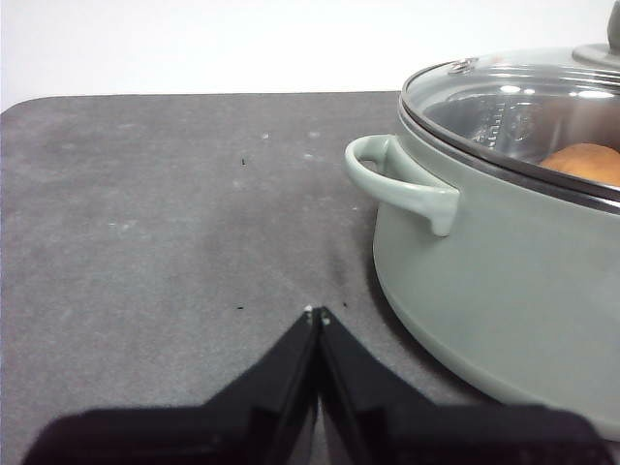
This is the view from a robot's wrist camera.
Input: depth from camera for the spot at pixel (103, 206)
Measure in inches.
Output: around 16.3 inches
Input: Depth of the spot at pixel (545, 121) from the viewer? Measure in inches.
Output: around 13.0 inches
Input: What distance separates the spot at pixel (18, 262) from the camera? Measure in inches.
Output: around 13.3 inches
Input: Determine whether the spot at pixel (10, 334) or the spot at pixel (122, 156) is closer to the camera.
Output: the spot at pixel (10, 334)
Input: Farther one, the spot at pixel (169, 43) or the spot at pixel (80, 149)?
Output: the spot at pixel (169, 43)
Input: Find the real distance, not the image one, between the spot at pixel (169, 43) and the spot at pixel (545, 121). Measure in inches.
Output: around 23.1 inches
